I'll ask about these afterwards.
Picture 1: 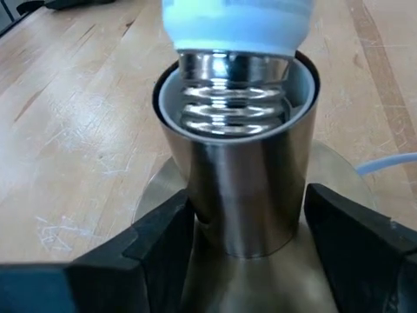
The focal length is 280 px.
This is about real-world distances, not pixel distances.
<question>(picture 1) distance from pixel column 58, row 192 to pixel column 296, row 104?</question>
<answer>13.5 cm</answer>
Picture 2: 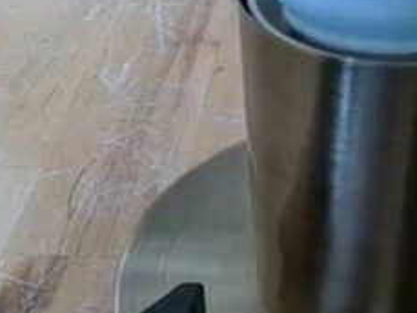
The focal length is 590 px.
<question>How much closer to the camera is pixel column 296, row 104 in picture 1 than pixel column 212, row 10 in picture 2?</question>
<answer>15.8 cm</answer>
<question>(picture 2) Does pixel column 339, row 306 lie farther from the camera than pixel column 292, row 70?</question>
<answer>yes</answer>
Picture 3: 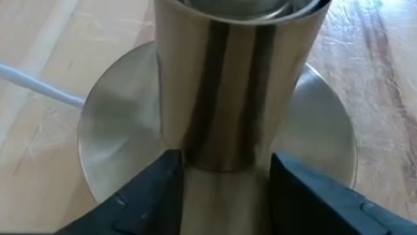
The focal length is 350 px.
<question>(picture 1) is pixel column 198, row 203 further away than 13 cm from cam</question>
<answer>no</answer>
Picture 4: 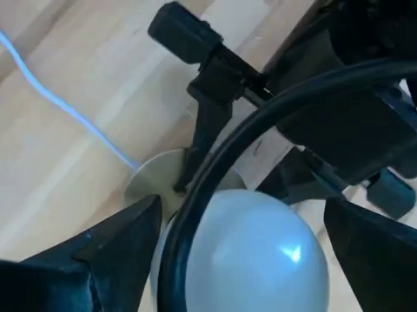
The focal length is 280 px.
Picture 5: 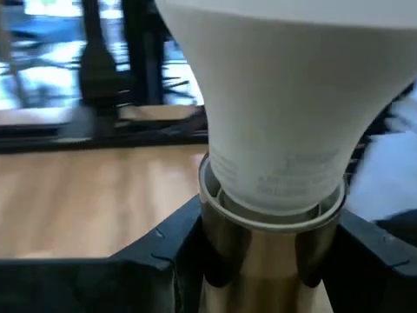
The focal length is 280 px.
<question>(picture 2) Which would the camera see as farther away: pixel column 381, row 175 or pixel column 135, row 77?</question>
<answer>pixel column 135, row 77</answer>
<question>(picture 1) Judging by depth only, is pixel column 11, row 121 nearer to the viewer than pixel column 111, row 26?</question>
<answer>yes</answer>
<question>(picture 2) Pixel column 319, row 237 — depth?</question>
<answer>8.7 cm</answer>
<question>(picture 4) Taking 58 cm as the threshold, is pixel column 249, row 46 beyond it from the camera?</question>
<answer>no</answer>
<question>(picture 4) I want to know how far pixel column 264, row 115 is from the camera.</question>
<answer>8.7 cm</answer>
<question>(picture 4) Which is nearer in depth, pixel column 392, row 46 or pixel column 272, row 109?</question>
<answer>pixel column 272, row 109</answer>
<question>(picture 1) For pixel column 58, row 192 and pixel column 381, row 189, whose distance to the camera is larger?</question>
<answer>pixel column 58, row 192</answer>
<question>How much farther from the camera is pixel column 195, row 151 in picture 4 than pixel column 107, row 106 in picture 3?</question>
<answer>6.9 cm</answer>
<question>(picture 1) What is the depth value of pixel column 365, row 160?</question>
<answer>12.8 cm</answer>
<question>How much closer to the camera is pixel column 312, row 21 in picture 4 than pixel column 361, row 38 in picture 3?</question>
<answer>5.8 cm</answer>
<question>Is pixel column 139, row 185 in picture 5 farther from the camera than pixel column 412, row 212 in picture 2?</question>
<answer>yes</answer>
